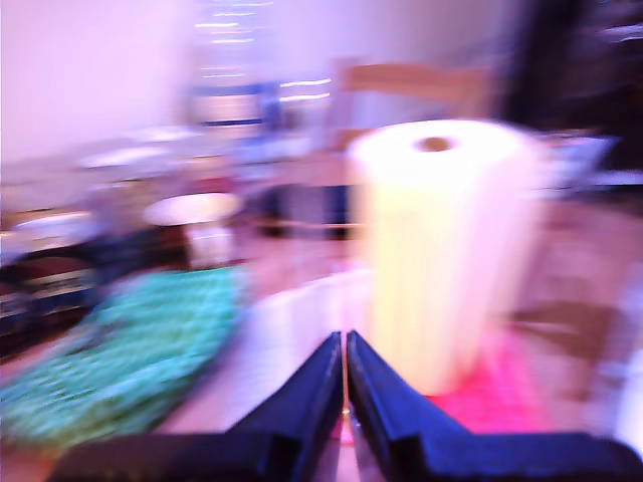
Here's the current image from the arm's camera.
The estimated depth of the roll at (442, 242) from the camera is 30.7 cm.
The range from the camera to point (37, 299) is 45.4 cm.
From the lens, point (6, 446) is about 35.8 cm away.
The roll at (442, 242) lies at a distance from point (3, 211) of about 45.6 cm.
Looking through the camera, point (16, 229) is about 43.6 cm away.
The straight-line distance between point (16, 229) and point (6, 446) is 19.6 cm.
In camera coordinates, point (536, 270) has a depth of 54.4 cm.
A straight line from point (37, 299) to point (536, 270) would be 54.4 cm long.
